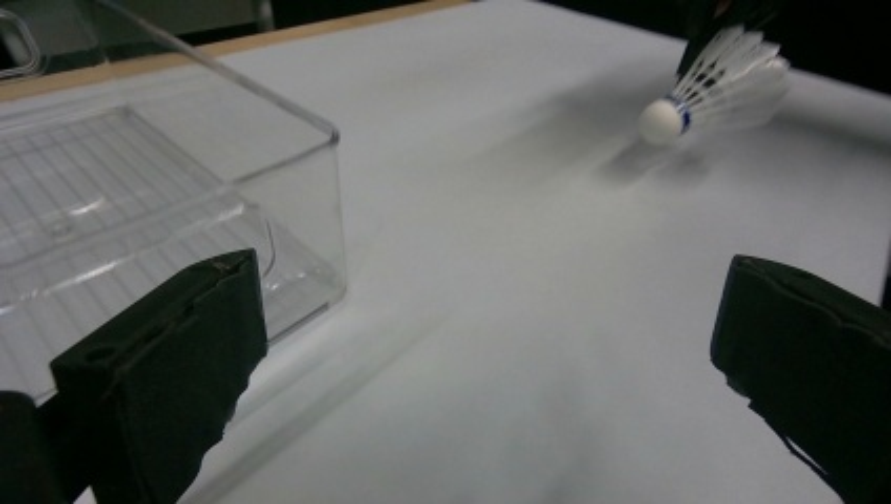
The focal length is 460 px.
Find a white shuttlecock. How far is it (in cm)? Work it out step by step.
Pixel: (726, 95)
Edge pixels: (690, 71), (745, 125)
Apparent size = sqrt((745 - 690)**2 + (125 - 71)**2) = 77 px
Physical size ~ 4.8 cm
Distance from the camera = focal length * physical size / apparent size = 460 * 4.8 / 77 = 28.7 cm
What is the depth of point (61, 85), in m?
0.30
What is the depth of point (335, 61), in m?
0.41
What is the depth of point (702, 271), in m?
0.24
